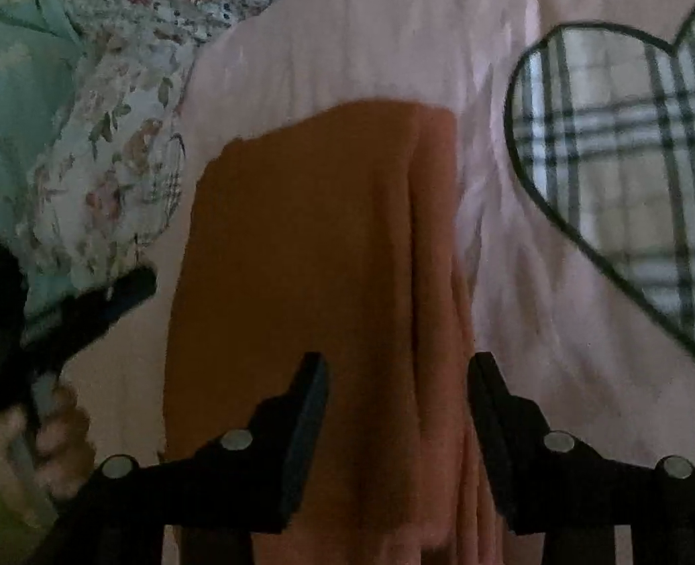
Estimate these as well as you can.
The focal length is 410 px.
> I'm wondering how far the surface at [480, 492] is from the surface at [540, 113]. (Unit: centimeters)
18.4 cm
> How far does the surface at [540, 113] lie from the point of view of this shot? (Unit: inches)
7.4 in
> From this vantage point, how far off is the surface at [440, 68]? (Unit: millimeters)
227 mm
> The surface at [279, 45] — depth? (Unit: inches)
14.3 in
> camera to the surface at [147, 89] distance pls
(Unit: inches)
20.7 in
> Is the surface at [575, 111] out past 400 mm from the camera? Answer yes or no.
no
